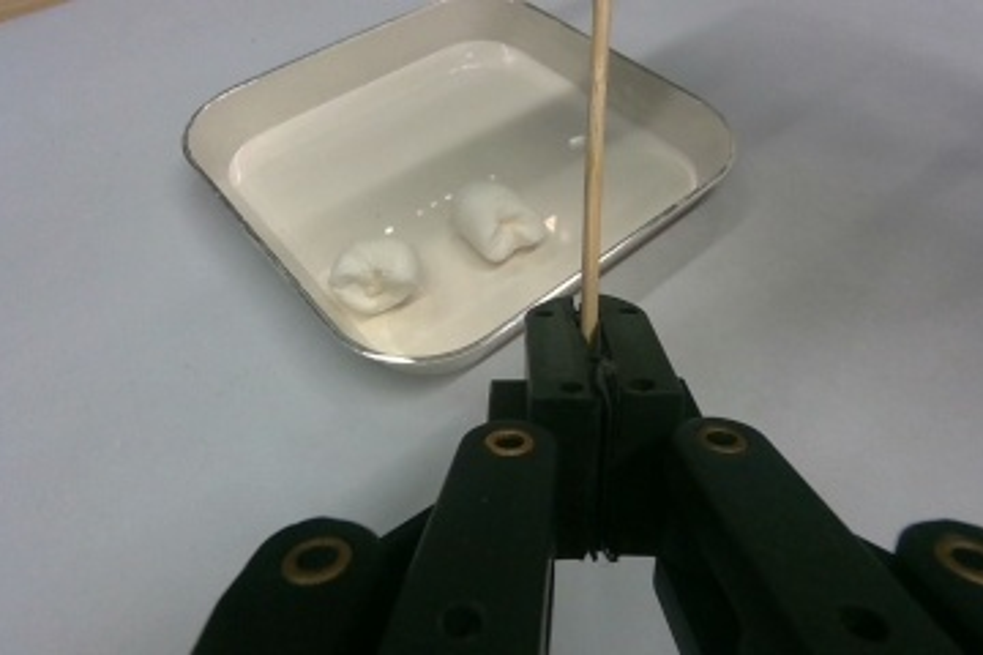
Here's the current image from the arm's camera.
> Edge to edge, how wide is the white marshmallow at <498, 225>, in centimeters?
approximately 2.6 cm
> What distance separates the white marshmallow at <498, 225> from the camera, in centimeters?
approximately 18.4 cm
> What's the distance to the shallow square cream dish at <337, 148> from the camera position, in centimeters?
approximately 22.6 cm
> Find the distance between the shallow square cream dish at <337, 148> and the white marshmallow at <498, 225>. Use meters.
approximately 0.085 m
